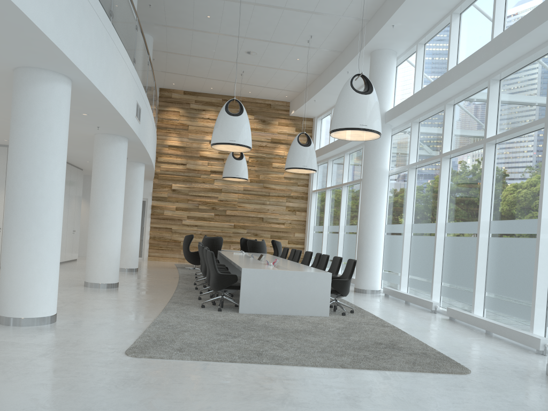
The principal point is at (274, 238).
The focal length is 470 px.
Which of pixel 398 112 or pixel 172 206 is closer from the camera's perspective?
pixel 398 112

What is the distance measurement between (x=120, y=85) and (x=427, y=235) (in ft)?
22.7

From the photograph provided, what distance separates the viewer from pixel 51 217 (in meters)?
5.84

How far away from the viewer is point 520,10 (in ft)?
25.1

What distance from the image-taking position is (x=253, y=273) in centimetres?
764

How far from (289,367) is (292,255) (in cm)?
840

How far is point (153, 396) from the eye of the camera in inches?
143

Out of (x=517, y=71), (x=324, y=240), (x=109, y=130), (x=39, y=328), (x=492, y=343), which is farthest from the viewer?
(x=324, y=240)

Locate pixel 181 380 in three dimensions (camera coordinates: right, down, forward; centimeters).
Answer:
(-79, 122, 406)

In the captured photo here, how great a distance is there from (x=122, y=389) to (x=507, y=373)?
12.8 ft

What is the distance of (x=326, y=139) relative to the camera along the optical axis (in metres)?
18.3

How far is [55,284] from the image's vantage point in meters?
6.00

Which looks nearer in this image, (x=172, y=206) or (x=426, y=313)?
(x=426, y=313)

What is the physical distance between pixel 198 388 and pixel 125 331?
2.25 meters

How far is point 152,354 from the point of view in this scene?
15.8ft

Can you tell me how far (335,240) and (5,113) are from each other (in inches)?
435

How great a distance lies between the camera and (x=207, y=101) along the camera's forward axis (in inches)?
733

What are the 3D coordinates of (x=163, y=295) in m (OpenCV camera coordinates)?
(-2.12, 1.10, 9.11)

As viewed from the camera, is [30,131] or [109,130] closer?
[30,131]

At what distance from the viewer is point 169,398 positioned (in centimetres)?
361

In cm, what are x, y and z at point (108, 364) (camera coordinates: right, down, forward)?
(-152, 117, 438)

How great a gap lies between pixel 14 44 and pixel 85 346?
10.6 ft

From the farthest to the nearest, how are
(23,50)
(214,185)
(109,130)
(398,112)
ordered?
(214,185) → (398,112) → (109,130) → (23,50)
